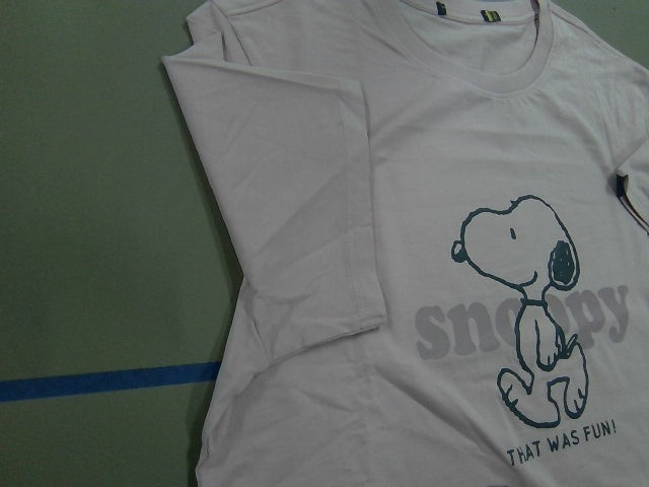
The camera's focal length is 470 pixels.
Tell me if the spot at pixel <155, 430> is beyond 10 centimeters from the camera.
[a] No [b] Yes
b

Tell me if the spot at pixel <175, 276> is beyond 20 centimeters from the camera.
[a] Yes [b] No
a

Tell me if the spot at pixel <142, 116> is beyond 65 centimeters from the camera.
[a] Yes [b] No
b

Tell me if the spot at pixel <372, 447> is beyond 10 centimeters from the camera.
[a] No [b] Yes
b

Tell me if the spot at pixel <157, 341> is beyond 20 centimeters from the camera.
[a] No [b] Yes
b

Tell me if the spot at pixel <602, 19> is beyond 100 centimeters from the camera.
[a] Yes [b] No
b

